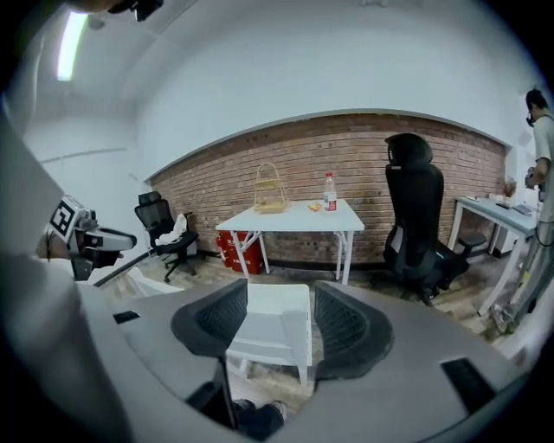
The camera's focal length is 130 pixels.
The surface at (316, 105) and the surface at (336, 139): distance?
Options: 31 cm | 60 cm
31 cm
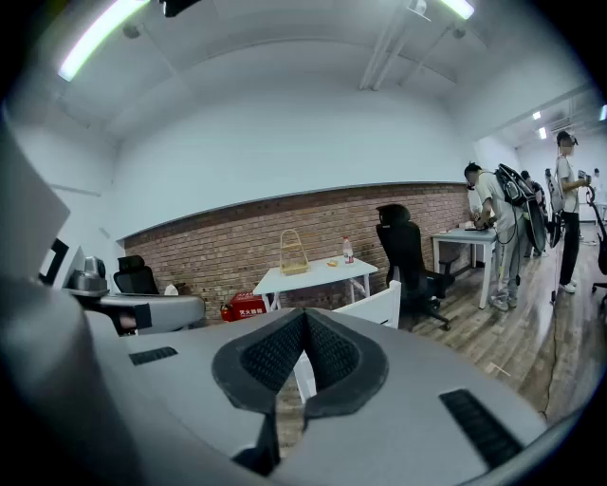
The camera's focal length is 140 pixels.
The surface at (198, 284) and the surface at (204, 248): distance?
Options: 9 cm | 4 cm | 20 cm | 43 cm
43 cm
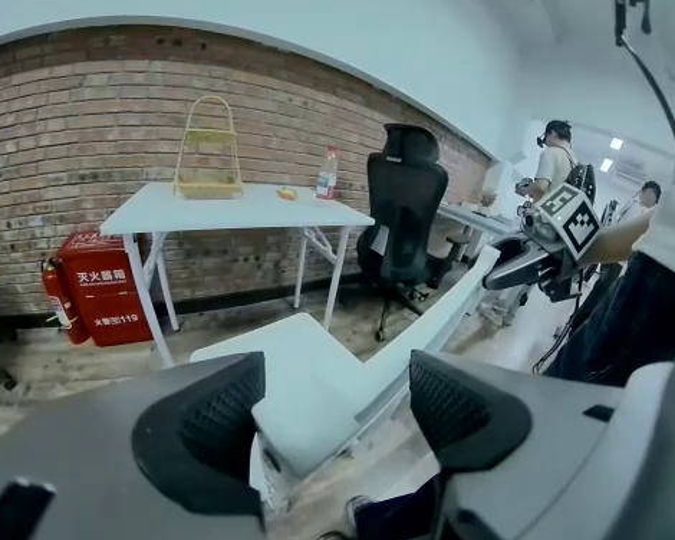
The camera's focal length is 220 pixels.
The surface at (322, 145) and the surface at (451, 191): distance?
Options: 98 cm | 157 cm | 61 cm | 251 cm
157 cm
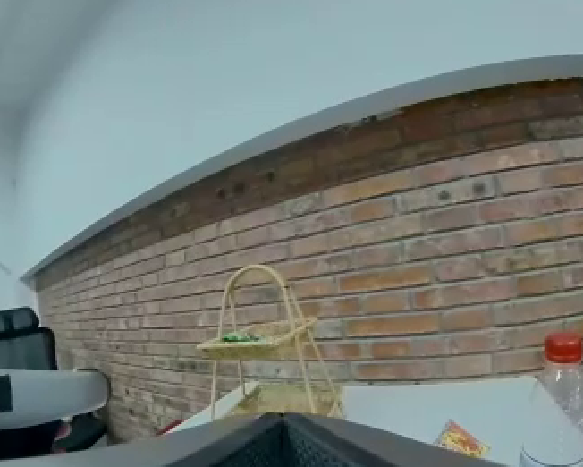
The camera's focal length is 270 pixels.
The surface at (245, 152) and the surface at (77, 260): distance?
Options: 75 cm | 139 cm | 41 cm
139 cm
